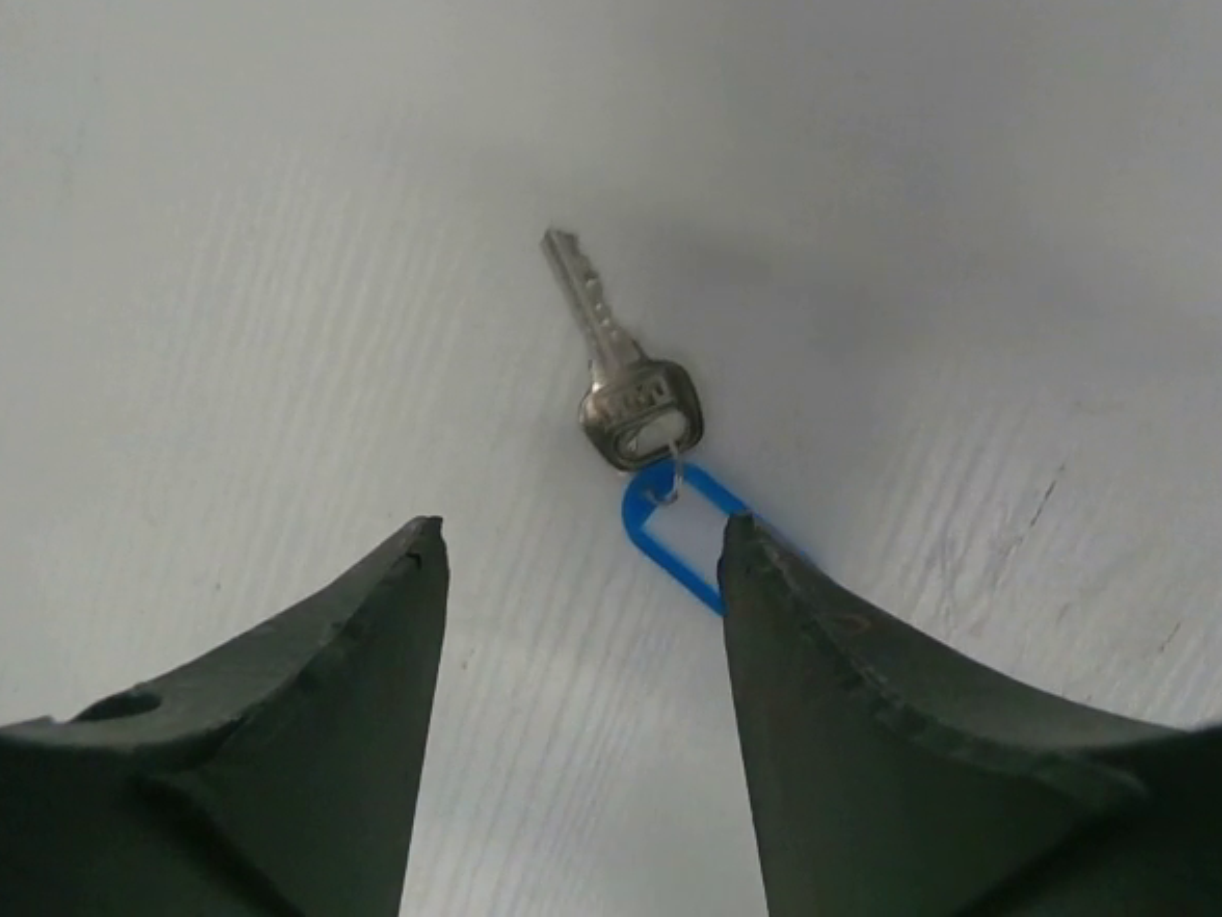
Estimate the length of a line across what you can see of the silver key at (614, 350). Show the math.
Real size ≈ 5.1 cm
Edges: (568, 234), (658, 458)
Apparent size = √((658 - 568)² + (458 - 234)²) = 241 px
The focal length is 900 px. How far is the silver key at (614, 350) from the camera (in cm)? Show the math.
Depth = focal length · real size / apparent size = 900 · 5.1 / 241 = 19.0 cm
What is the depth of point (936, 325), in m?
0.18
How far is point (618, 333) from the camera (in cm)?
19.0
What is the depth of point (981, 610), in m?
0.18
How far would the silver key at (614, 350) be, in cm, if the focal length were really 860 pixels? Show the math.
Depth = focal length · real size / apparent size = 860 · 5.1 / 241 = 18.2 cm
